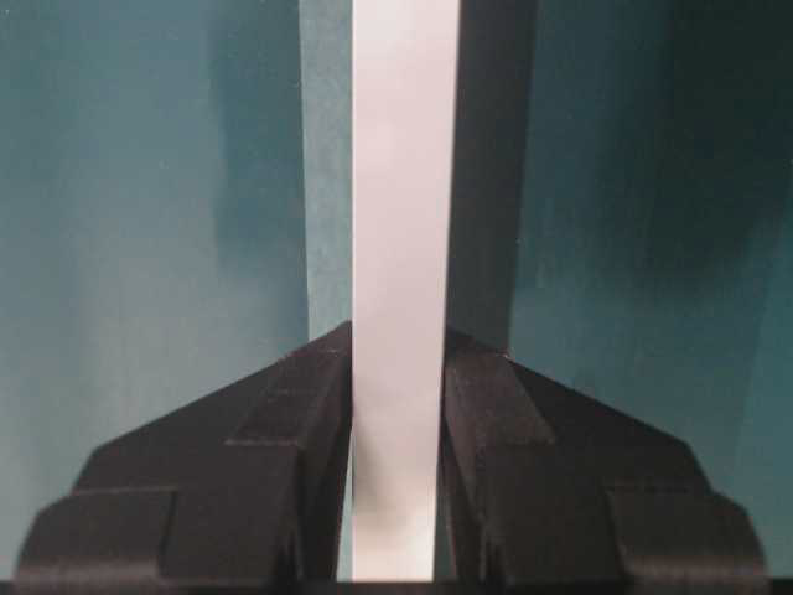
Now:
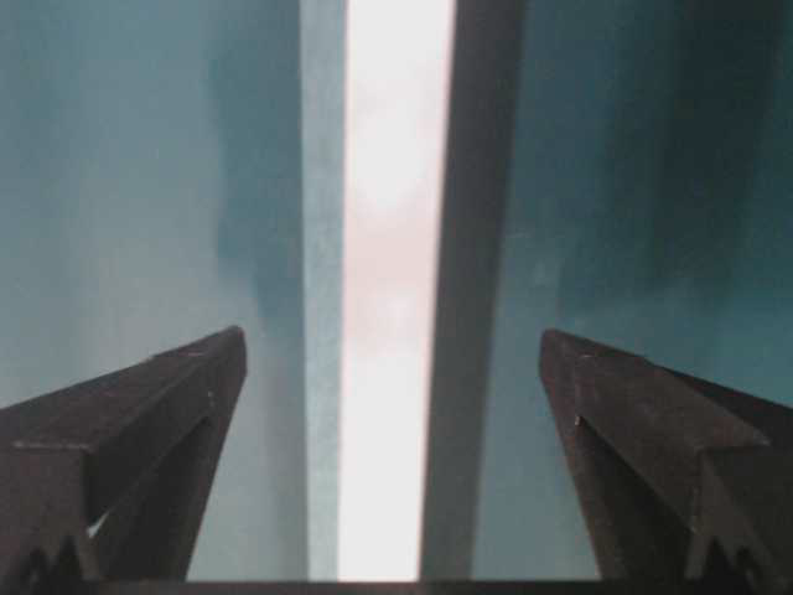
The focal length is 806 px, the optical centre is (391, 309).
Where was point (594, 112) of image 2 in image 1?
[608, 112]
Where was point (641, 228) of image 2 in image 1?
[651, 231]
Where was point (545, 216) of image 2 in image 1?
[554, 217]
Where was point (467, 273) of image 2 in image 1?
[473, 273]
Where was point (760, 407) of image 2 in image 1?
on the gripper
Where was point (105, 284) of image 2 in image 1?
[102, 280]
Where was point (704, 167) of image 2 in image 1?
[718, 171]
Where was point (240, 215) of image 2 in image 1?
[242, 211]
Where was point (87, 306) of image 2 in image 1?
[83, 302]
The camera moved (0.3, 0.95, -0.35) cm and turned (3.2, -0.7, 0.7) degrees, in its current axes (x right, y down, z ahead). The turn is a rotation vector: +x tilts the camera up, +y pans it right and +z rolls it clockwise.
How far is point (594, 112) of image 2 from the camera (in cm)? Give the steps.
In image 1: (608, 112)
Lens distortion: small
With the camera's turn undone = (608, 112) rotated by (-3.2, 0.7, -0.7) degrees = (614, 156)
Disparity in y = 156 - 112 = 44 px
Pixels from centre = 156 - 309 = -153 px
Depth = (focal length * move down - pixels from centre * move ahead) / disparity = (806 * 0.95 - (-153) * (-0.35)) / 44 = (765.7 - 53.55) / 44 = 712.15 / 44 = 16.2 cm
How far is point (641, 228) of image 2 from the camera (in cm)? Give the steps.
In image 1: (651, 231)
Lens distortion: small
With the camera's turn undone = (651, 231) rotated by (-3.2, 0.7, -0.7) degrees = (660, 273)
Disparity in y = 273 - 228 = 45 px
Pixels from centre = 273 - 309 = -36 px
Depth = (focal length * move down - pixels from centre * move ahead) / disparity = (806 * 0.95 - (-36) * (-0.35)) / 45 = (765.7 - 12.6) / 45 = 753.1 / 45 = 16.7 cm
